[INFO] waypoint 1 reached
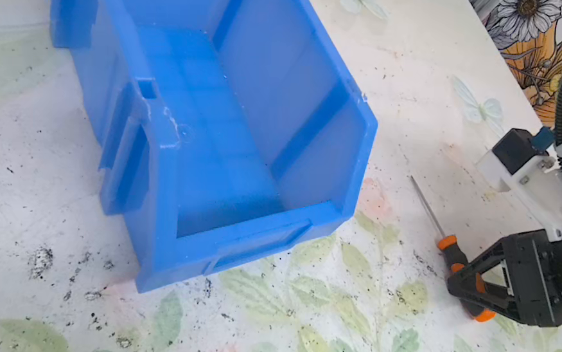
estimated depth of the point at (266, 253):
30cm
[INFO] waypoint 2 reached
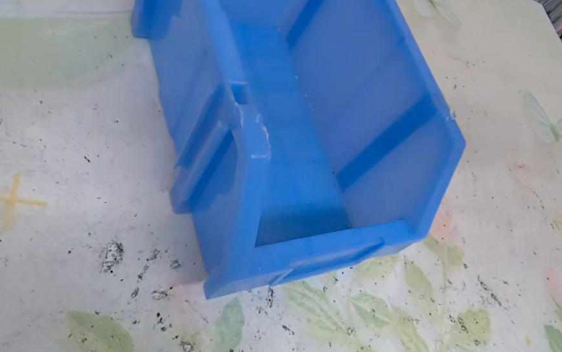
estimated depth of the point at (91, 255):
25cm
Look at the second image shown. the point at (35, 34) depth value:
30cm
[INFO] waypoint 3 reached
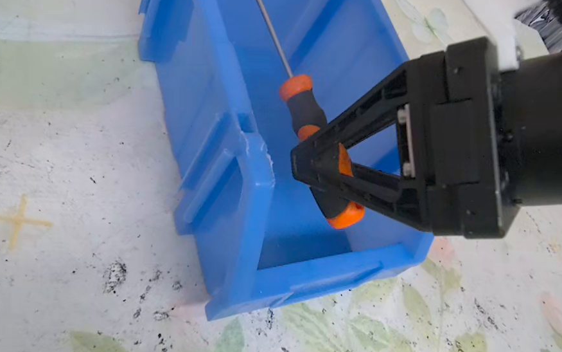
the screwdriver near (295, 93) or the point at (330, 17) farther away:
The point at (330, 17)
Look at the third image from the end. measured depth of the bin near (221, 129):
37cm
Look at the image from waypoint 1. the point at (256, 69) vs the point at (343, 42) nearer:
The point at (256, 69)
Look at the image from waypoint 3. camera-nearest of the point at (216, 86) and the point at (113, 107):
The point at (216, 86)
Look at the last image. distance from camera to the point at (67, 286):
24cm
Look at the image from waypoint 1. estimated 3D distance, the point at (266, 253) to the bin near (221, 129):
12cm
